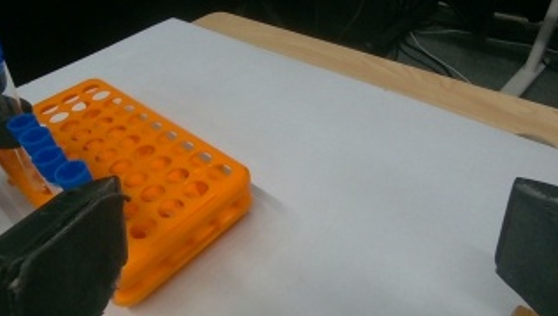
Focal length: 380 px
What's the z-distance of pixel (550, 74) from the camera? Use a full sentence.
The camera is separated from pixel (550, 74) by 154.3 cm.

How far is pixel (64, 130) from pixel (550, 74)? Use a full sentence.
The estimated distance from pixel (550, 74) to pixel (64, 130) is 177.8 cm.

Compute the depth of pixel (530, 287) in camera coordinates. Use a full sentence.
Pixel (530, 287) lies at roughly 7.7 cm from the camera.

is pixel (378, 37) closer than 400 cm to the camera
yep

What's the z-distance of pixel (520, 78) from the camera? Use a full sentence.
Pixel (520, 78) appears at a camera distance of 148.9 cm.

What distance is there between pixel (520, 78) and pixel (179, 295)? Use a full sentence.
Between pixel (520, 78) and pixel (179, 295), the distance is 163.3 cm.

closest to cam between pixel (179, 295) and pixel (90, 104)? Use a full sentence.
Of pixel (179, 295) and pixel (90, 104), the one in front from the camera's view is pixel (179, 295).

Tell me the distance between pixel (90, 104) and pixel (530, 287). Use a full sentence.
The Euclidean distance from pixel (90, 104) to pixel (530, 287) measures 38.2 cm.

